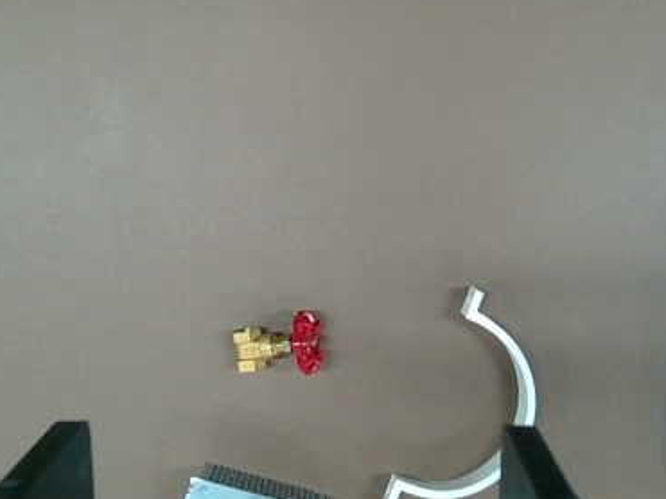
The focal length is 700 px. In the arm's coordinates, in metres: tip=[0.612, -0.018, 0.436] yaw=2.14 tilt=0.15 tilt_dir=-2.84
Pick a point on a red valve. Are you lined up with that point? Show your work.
Red valve: pixel (307, 336)
Where the gripper would land: (310, 300)
Offset right in the picture ≈ -0.002 m
Offset up in the picture ≈ -0.025 m
Picture right, in the arm's axes = (cos(yaw), sin(yaw)) = (cos(2.14), sin(2.14)) = (-0.539, 0.842)
Picture up, in the arm's axes = (-sin(yaw), cos(yaw)) = (-0.842, -0.539)
Move = offset right × picture right + offset up × picture up = -0.002 × (-0.539, 0.842) + (-0.025) × (-0.842, -0.539) = (0.022, 0.012) m
New position = tip + move = (0.612, -0.018) + (0.022, 0.012) = (0.634, -0.006) m
Length of the move = √(0.022² + 0.012²) = 0.025 m
Lined up (within 0.02 m)? 0.025 ≥ 0.02, so no
